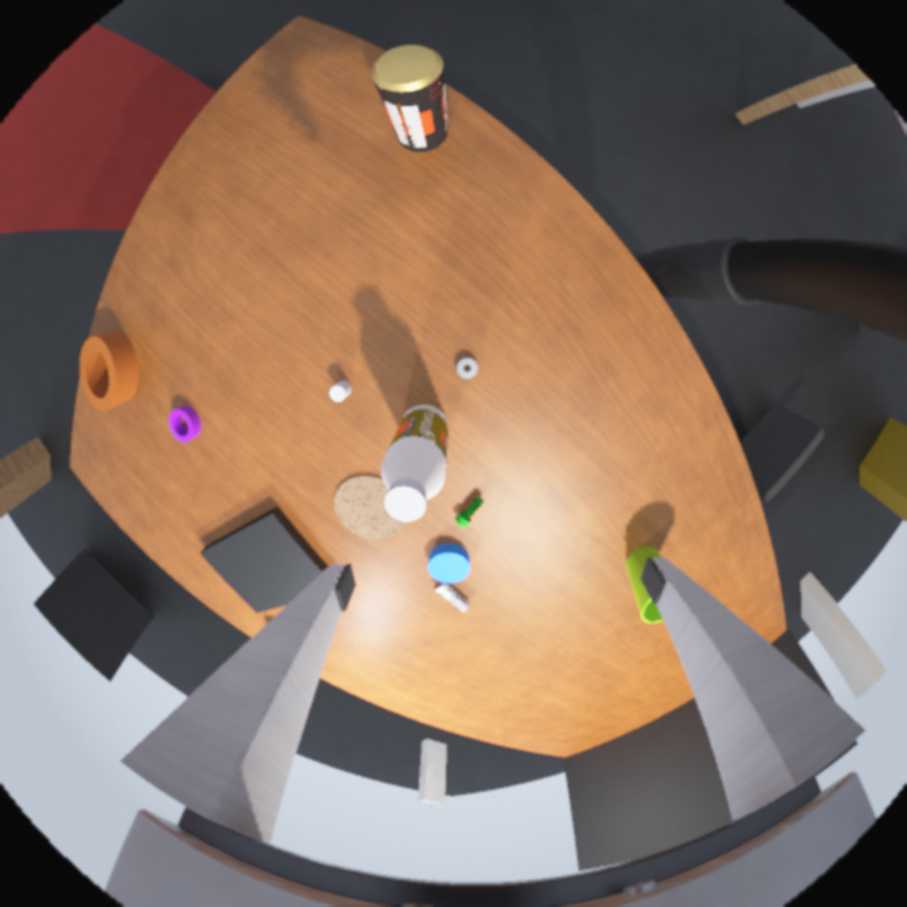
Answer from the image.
**Question:** In the wrist camera's image, what's the vertical gap between the cylinder at (340,391) and the gripper's pointing direction, in centimetres? Positive means up.
**Answer:** 1.5

**Question:** In camera terms, does the TCP go up or down to point at the can at (413,96)?
**Answer:** up

**Question:** Does the hand's line of travel pass the bottle at (415,462) at a distance of 3 centimeters or less? (yes/no)
**Answer:** no

**Question:** Going 20 centimeters along the direction the fingers point: short of the bolt at (468,512) still? (yes/no)
**Answer:** yes

**Question:** Which horizontal and vertical shift centers the end effector on the battery at (452,595), in centimetres? Use signs: + is right and up.
**Answer:** [-3.3, -29.1]

**Question:** How far should the hand move laterally to line up with the coaster at (365,507), in centimetres? Count right as positive.
**Answer:** -14.6

**Question:** In camera terms, does the TCP go up or down to point at the gear at (467,361)?
**Answer:** up

**Question:** To center the gripper on the gear at (467,361), go left or right?
**Answer:** left

